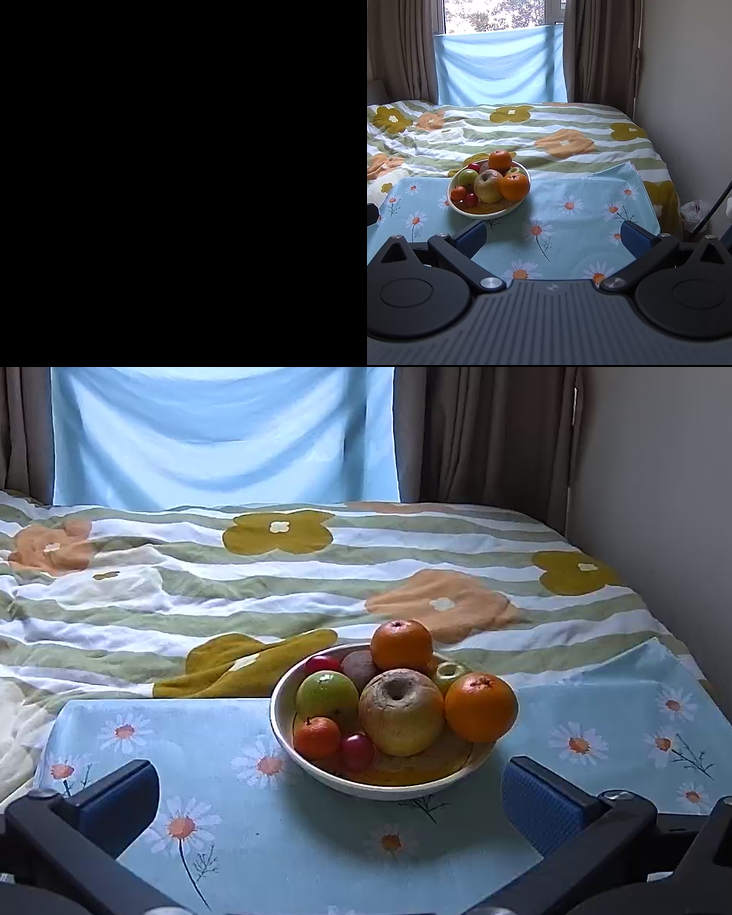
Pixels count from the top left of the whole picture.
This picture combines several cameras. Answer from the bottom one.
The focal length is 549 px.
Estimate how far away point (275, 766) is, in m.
0.457
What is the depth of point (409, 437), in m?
1.564
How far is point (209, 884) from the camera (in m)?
0.355
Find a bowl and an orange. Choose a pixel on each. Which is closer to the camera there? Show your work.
Bowl: at (298, 743), depth ≈ 42.9 cm
Orange: at (403, 645), depth ≈ 49.1 cm
Depths: 42.9 < 49.1
Closer to the camera: bowl
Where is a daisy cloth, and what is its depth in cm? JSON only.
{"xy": [220, 834], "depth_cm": 39.3}
